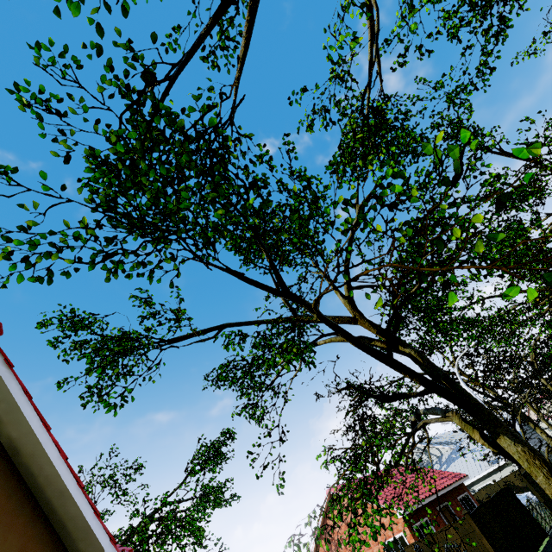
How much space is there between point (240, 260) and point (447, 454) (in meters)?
41.1

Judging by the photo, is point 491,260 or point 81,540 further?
point 491,260

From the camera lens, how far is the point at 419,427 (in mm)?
7621

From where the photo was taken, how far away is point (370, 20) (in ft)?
25.3

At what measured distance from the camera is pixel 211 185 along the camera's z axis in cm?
364

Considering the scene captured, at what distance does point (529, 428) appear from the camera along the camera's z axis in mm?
30797

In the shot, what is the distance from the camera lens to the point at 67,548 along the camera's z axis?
2.90 meters

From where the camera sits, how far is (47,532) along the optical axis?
278 cm

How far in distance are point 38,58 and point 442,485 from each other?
31.0 metres

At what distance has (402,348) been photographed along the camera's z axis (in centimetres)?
823

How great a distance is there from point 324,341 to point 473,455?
34.2m

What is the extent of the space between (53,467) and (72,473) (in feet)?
0.96

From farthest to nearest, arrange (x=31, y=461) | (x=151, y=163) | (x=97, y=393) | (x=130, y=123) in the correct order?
(x=97, y=393)
(x=151, y=163)
(x=130, y=123)
(x=31, y=461)

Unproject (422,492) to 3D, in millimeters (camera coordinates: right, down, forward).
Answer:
(10602, 15731, 20016)

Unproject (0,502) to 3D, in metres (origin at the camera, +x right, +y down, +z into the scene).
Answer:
(-2.49, 2.05, 2.50)

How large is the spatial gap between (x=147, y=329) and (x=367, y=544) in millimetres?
7046

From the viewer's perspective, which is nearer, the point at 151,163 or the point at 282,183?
the point at 151,163

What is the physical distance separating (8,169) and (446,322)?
39.1ft

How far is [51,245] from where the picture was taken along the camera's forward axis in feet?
12.6

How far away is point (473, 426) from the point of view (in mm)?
6801

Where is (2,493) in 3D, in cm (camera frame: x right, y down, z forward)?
(-252, 200, 254)

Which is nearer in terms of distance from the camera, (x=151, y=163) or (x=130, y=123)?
(x=130, y=123)

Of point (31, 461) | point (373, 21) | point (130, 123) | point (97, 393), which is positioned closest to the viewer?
point (31, 461)
